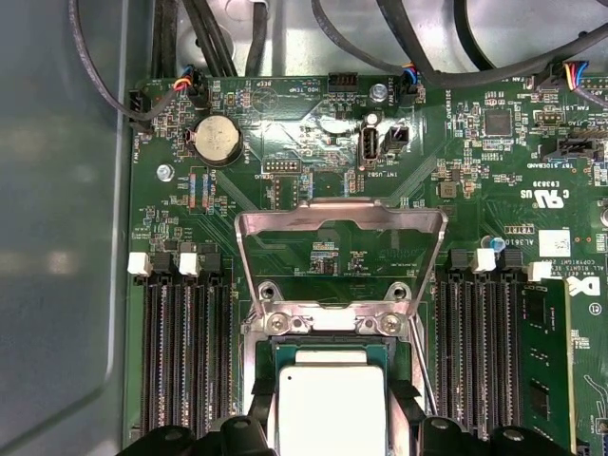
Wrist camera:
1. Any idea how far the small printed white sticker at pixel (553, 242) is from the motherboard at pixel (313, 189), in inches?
4.1 inches
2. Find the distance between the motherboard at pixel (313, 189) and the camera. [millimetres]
165 millimetres
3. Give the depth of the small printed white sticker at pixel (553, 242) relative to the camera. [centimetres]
15.9 centimetres
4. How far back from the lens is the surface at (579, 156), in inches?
6.3 inches
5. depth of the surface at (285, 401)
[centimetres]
14.4 centimetres
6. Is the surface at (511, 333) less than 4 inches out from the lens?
Nope
